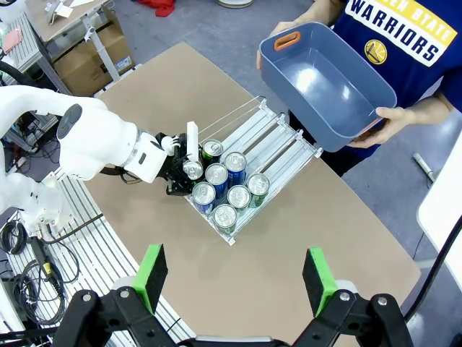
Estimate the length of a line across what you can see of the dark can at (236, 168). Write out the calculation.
Physical size ≈ 4.1 cm
Endpoints: (228, 170), (245, 167)
Size in pixels = √((245 - 228)² + (170 - 167)²) = 17 px
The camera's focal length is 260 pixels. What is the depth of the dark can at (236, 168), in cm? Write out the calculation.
Distance from the camera = focal length · physical size / size in pixels = 260 · 4.1 / 17 = 62.7 cm
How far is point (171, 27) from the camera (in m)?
2.107
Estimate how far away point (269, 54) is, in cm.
54.6
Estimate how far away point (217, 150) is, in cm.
61.3
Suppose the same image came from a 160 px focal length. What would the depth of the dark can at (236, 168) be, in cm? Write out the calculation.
Distance from the camera = focal length · physical size / size in pixels = 160 · 4.1 / 17 = 38.6 cm
